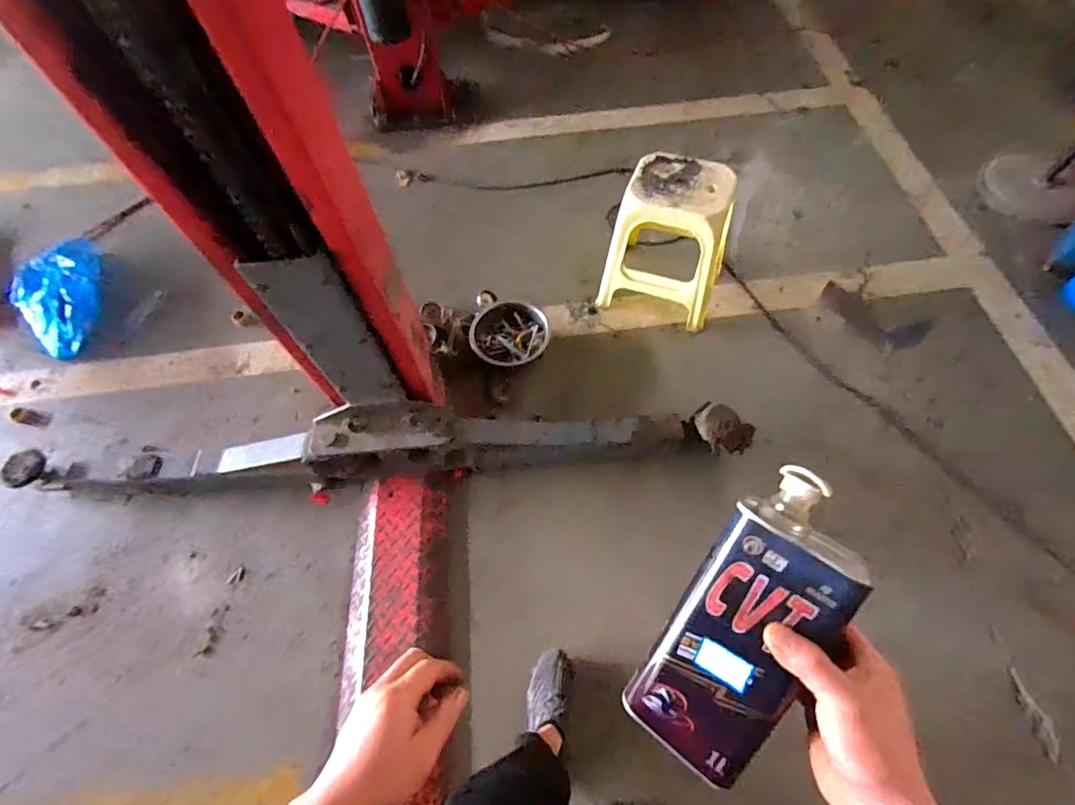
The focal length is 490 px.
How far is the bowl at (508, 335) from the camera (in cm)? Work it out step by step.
Opposite edges: (468, 336), (549, 335)
Real size ≈ 28.1 cm
Apparent size = √((549 - 468)² + (336 - 335)²) = 81 px
Distance from the camera = focal length × real size / apparent size = 490 × 28.1 / 81 = 170.0 cm
